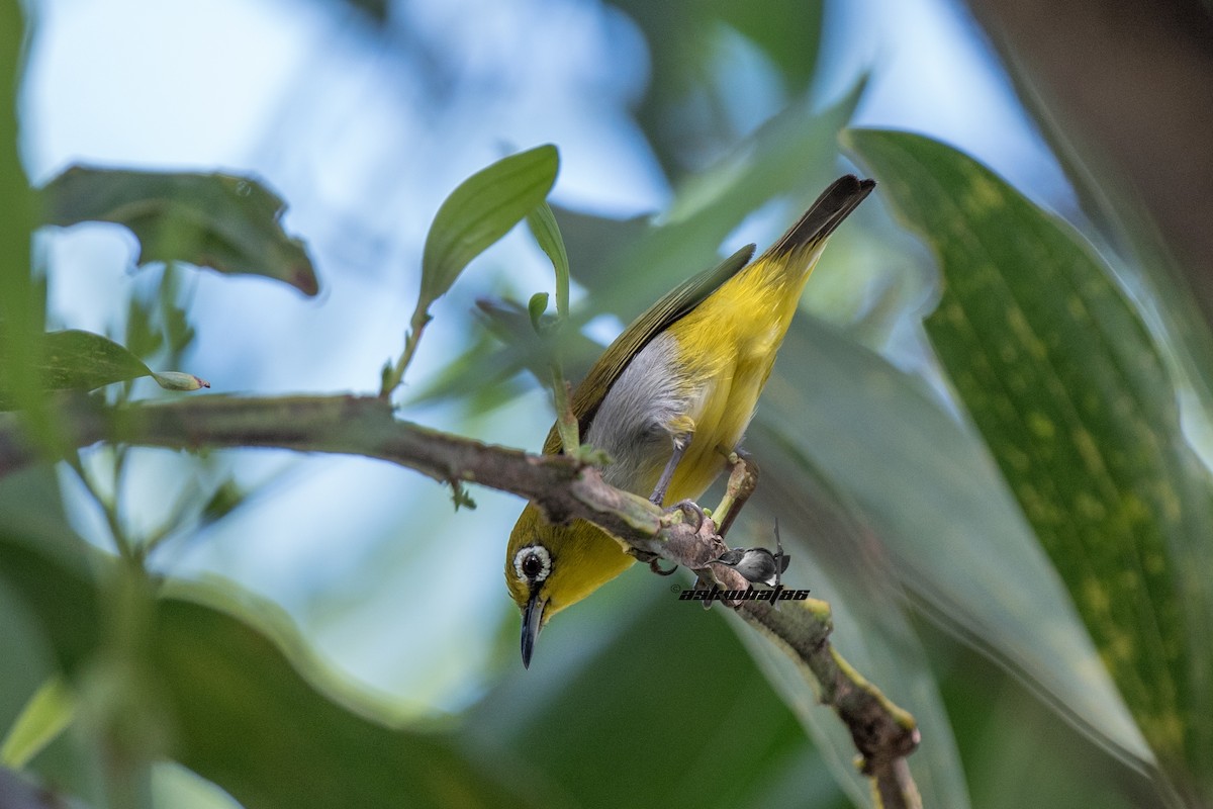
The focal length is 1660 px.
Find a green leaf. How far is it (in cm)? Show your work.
Pixel: (924, 516)
Edge pixels: (778, 356), (1146, 759)
Span in pixels = √((1146 − 778)² + (759 − 356)²) = 546 px
True span ≈ 11.6 cm
Distance = focal length × true span ÷ span in pixels = 1660 × 11.6 ÷ 546 = 35.3 cm
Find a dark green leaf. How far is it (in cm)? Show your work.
Pixel: (188, 219)
Edge pixels: (50, 183), (309, 259)
Span in pixels = √((309 − 50)² + (259 − 183)²) = 270 px
True span ≈ 4.5 cm
Distance = focal length × true span ÷ span in pixels = 1660 × 4.5 ÷ 270 = 27.7 cm
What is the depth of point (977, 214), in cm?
31.5
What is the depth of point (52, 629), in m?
0.330
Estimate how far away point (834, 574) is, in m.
0.329
